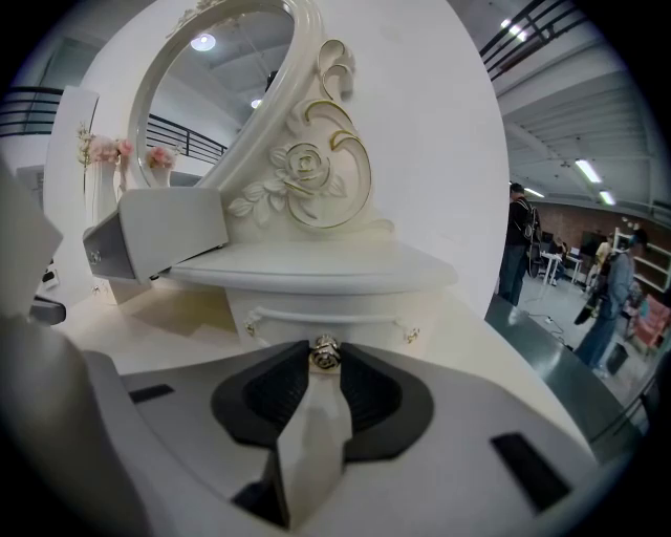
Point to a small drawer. (x=314, y=312)
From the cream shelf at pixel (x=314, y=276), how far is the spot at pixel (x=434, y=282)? About 8.8 cm.
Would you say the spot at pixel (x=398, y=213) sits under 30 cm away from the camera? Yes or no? yes
